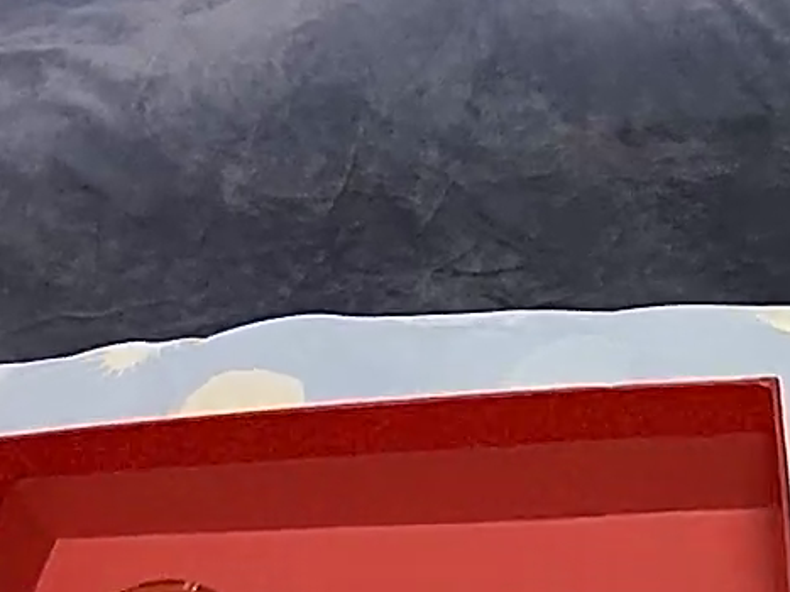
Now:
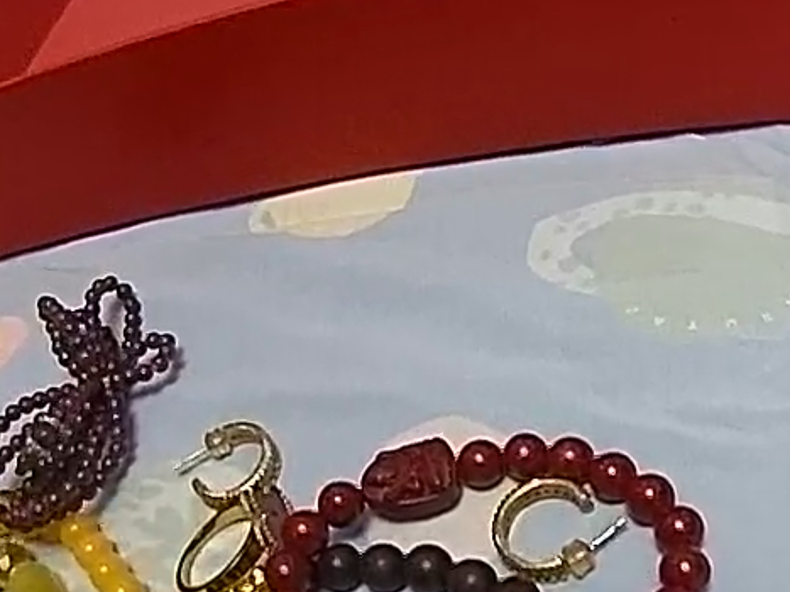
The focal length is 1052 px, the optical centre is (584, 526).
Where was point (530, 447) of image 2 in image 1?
out of view
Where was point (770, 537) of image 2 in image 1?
out of view
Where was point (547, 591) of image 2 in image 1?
out of view
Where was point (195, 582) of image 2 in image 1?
out of view
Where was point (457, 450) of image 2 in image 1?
out of view
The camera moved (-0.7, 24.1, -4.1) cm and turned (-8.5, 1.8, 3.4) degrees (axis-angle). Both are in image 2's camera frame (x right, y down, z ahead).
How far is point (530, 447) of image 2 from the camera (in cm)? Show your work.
In image 1: out of view, so can't triangulate
Depth by eye: about 17.4 cm
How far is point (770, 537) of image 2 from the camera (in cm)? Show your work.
In image 1: out of view, so can't triangulate
Depth by eye: about 16.2 cm
